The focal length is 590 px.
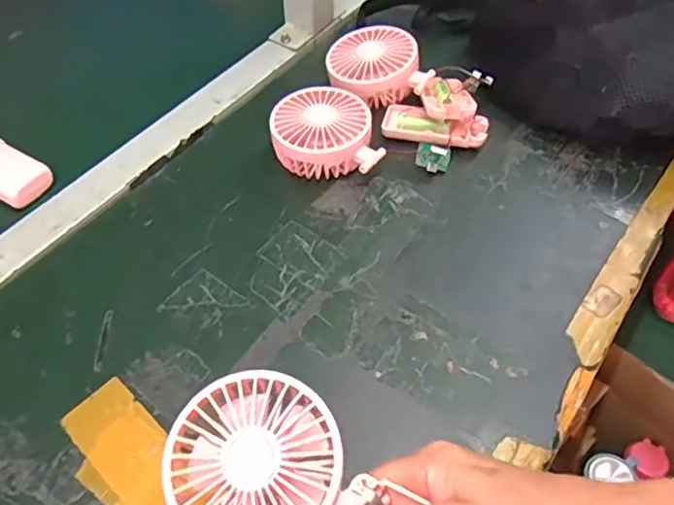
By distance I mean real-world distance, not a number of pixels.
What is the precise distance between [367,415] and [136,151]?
1.055ft

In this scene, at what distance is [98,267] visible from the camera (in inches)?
18.36

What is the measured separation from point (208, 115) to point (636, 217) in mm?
394

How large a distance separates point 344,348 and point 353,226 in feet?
0.372

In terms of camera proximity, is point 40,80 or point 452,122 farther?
point 40,80

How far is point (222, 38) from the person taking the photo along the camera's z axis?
0.787 metres

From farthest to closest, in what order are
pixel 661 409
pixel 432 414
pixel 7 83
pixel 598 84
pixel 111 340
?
pixel 661 409 > pixel 7 83 > pixel 598 84 > pixel 111 340 > pixel 432 414

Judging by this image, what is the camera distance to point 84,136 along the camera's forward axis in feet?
2.539

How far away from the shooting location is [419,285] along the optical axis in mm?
451

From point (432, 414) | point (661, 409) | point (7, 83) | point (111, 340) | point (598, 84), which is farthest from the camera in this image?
point (661, 409)

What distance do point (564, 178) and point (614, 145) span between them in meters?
0.062

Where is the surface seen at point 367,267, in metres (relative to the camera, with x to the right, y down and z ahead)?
(0.024, 0.012, 0.463)

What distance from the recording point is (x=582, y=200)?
505mm

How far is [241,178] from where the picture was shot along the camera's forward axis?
0.532 meters

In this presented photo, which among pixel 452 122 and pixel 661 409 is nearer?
pixel 452 122

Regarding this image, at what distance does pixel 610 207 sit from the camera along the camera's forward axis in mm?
498

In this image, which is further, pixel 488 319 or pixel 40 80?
pixel 40 80

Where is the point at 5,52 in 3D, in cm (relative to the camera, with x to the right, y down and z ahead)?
(-40.2, -24.2, 71.7)

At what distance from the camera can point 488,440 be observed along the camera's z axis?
1.243 ft

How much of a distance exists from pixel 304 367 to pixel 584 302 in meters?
0.213

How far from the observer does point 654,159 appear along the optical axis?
1.770 ft

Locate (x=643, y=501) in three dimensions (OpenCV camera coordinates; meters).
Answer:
(0.142, 0.115, 0.273)

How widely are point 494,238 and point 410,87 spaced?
17.4 centimetres
